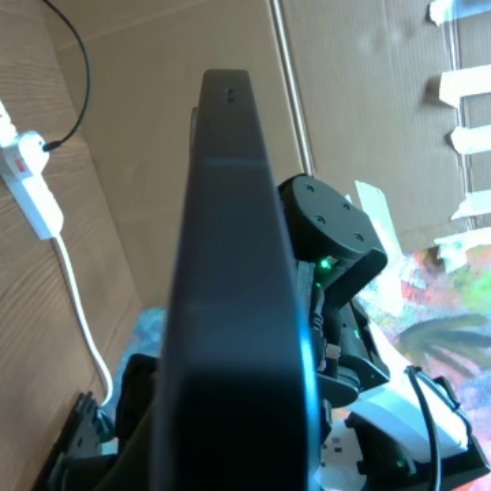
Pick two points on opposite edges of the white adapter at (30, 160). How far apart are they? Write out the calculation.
Real size ≈ 6.4 cm
Edges: (3, 177), (45, 151)
Size in the image = √((45 - 3)² + (177 - 151)²) = 49 px
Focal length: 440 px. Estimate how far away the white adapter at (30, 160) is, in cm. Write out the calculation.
Depth = focal length × real size / size in the image = 440 × 6.4 / 49 = 57.5 cm
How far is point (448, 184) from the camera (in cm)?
91.1
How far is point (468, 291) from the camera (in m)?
0.990
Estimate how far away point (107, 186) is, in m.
0.972
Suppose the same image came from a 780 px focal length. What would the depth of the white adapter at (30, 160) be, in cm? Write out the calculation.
Depth = focal length × real size / size in the image = 780 × 6.4 / 49 = 101.9 cm
